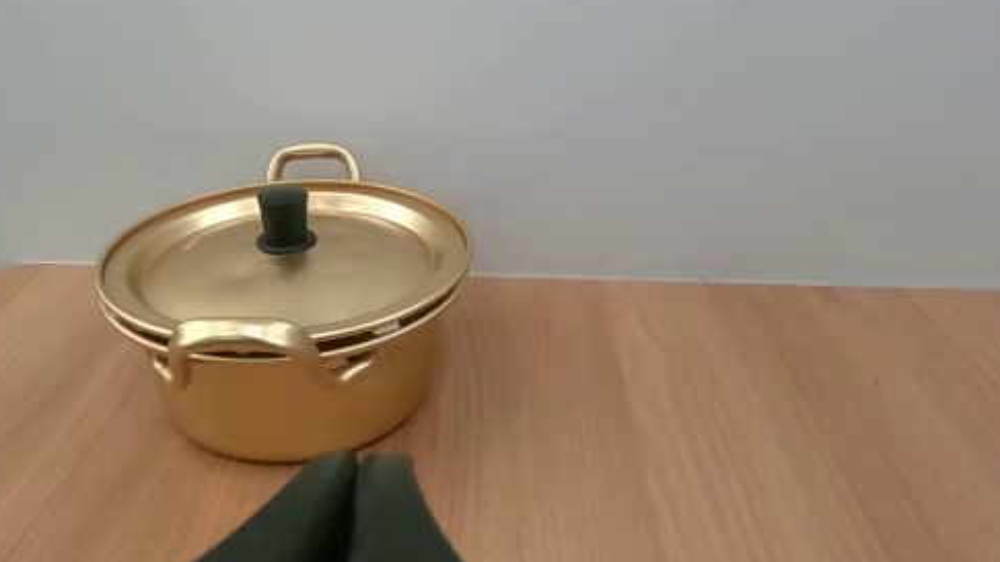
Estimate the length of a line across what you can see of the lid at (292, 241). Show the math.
True size ≈ 16.4 cm
Opposite edges: (119, 235), (471, 248)
Size in pixels = √((471 - 119)² + (248 - 235)²) = 352 px
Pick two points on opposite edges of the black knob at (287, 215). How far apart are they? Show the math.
True size ≈ 3.0 cm
Opposite edges: (287, 188), (287, 254)
Size in pixels = 254 - 188 = 66 px
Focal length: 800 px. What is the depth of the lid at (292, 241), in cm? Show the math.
Depth = focal length · true size / size in pixels = 800 · 16.4 / 352 = 37.3 cm
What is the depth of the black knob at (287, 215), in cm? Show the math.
Depth = focal length · true size / size in pixels = 800 · 3.0 / 66 = 36.4 cm
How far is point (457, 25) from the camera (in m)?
0.435
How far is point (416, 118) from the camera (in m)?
0.463
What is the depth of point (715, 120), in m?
0.453
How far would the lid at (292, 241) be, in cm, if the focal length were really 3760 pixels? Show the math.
Depth = focal length · true size / size in pixels = 3760 · 16.4 / 352 = 175.2 cm
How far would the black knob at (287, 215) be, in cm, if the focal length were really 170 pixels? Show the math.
Depth = focal length · true size / size in pixels = 170 · 3.0 / 66 = 7.7 cm
